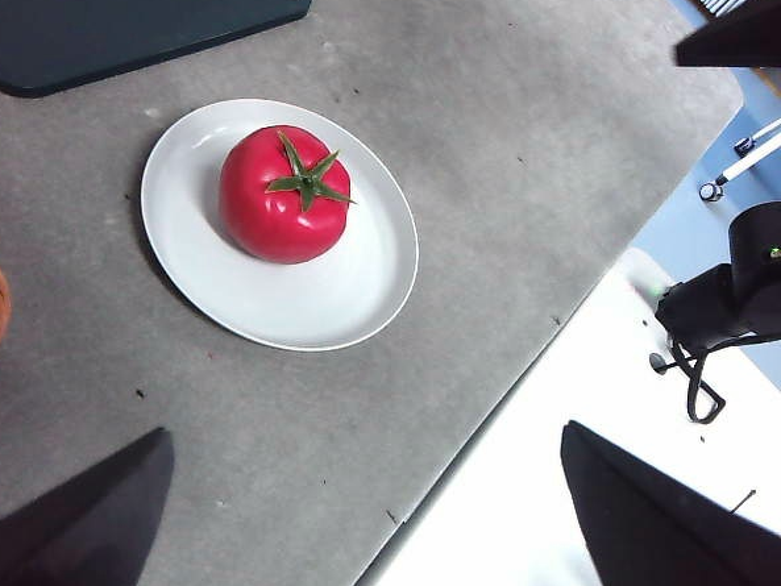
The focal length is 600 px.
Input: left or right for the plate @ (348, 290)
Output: That's left.
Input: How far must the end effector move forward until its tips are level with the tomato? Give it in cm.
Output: I'd say 24.6 cm.
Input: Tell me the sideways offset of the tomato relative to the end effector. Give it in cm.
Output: 5.2 cm to the left, more or less.
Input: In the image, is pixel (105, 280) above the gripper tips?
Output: Yes.
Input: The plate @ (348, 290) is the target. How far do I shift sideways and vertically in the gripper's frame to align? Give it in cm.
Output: It's 1.6 cm to the left and 6.7 cm down.
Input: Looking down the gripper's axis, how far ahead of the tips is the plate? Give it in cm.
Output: Around 27.8 cm forward.
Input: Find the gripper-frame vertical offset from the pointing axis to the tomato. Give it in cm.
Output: A correction of 0.4 cm up.
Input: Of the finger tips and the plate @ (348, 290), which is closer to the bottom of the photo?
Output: The finger tips are nearer the bottom of the photo than the plate @ (348, 290).
